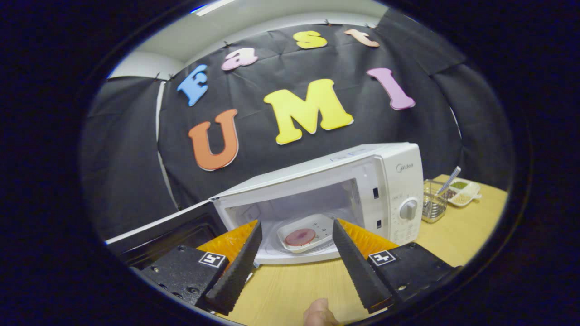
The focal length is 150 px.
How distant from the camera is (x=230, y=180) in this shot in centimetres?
63.3

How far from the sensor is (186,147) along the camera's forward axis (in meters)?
0.646

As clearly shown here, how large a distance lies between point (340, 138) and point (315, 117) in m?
0.150

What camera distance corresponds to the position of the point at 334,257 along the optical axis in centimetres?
25.7

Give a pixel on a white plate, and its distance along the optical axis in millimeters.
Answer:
(324, 224), 389 millimeters

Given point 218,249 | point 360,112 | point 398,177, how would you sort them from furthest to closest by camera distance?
point 360,112 → point 398,177 → point 218,249

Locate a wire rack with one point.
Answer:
[434,206]

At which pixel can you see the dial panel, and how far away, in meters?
(408, 203), 0.181 meters

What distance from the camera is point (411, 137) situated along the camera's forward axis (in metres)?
0.499

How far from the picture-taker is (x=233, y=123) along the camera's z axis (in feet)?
2.057

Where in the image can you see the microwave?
(344, 190)

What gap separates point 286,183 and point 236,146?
474 mm

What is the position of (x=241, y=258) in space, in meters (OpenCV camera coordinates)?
(-0.034, 0.073, 0.078)

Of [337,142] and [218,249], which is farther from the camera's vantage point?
[337,142]

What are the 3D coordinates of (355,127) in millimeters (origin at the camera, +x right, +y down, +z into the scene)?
(274, -182, 553)

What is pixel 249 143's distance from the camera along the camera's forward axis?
62.0 centimetres

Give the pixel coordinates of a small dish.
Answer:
(464, 191)

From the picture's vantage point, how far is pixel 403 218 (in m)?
0.188

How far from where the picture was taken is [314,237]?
336 mm

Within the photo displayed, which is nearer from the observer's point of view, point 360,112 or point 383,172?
point 383,172

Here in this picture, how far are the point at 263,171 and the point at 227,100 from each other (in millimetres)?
462

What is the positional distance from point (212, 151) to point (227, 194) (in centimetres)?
47.9
